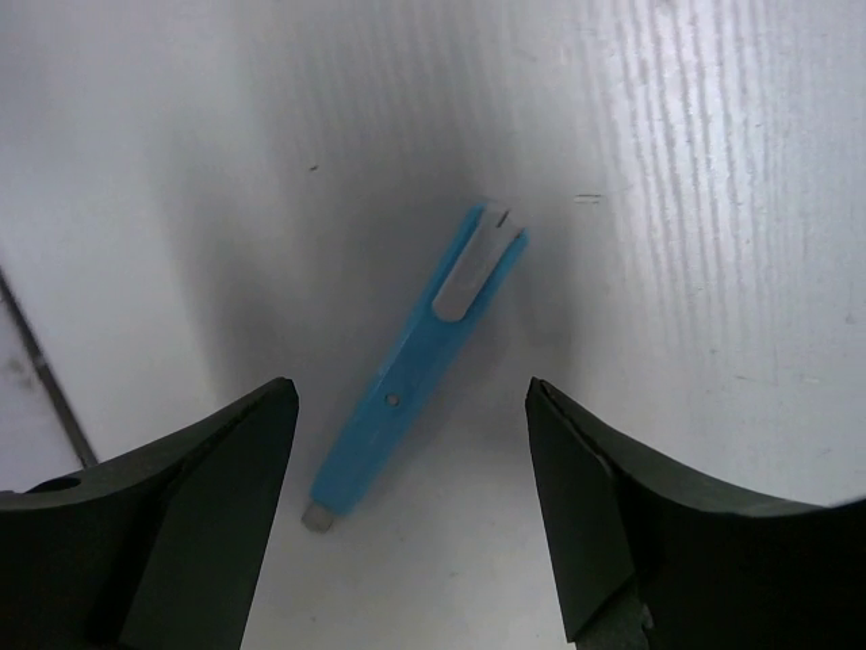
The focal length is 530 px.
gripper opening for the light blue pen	0.017 m
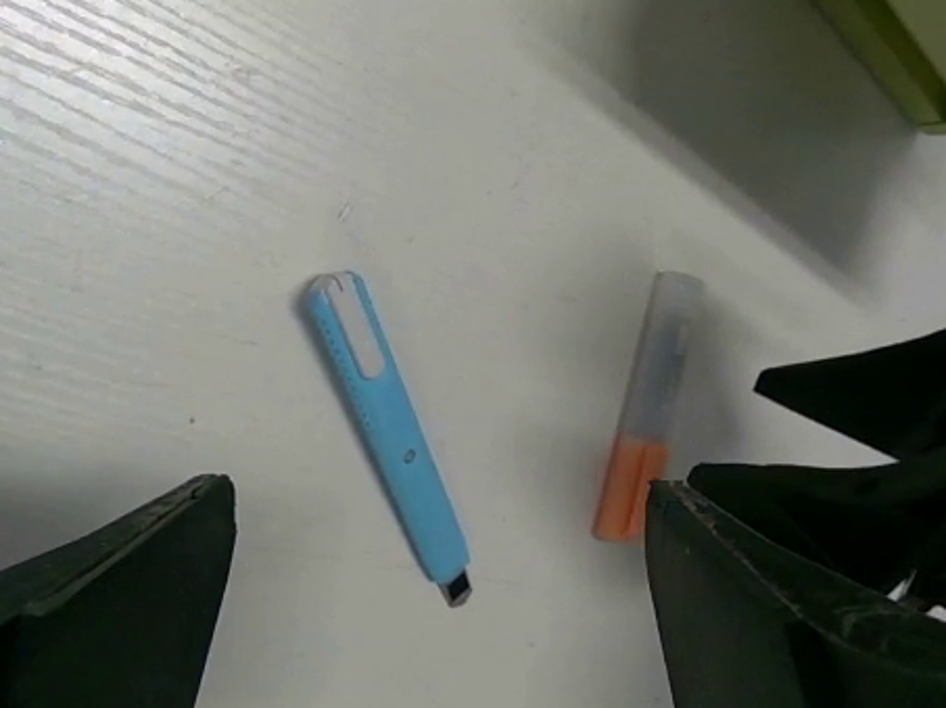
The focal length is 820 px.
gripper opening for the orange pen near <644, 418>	0.024 m
